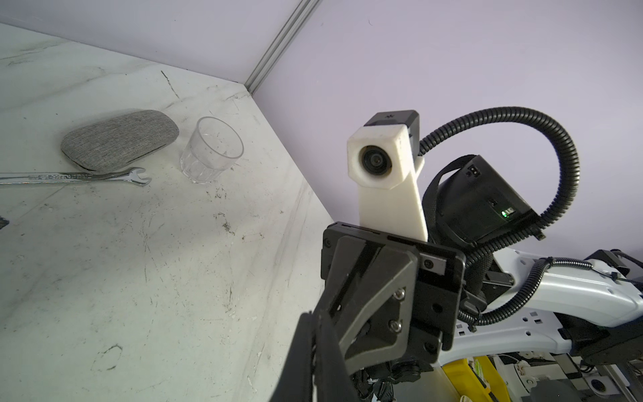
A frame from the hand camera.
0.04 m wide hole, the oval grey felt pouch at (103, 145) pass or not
No
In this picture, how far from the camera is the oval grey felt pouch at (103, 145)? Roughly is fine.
About 29 cm
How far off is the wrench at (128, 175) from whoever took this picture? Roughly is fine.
About 33 cm
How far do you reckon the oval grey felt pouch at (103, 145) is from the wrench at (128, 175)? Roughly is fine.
About 5 cm
